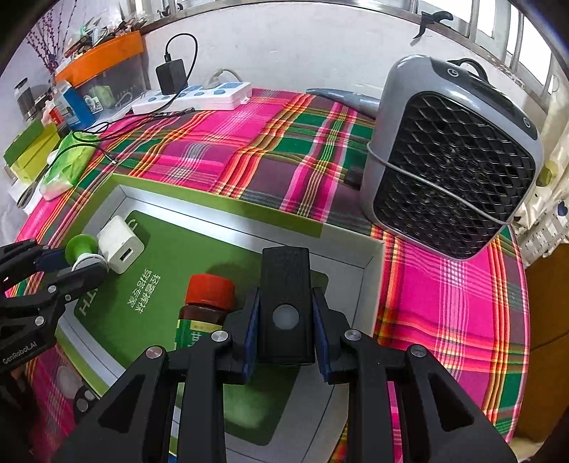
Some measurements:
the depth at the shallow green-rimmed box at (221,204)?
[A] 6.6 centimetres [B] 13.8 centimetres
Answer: [B]
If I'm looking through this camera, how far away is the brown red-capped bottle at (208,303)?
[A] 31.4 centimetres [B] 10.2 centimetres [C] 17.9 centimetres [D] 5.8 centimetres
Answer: [B]
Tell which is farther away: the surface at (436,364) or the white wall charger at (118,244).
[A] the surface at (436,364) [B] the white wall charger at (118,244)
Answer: [B]
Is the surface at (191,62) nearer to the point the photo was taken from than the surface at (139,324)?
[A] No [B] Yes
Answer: [A]
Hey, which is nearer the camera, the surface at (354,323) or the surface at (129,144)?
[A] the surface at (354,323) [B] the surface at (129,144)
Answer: [A]
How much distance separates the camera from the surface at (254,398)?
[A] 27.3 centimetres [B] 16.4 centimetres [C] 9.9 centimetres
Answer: [C]
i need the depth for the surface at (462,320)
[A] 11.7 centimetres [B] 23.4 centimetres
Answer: [A]
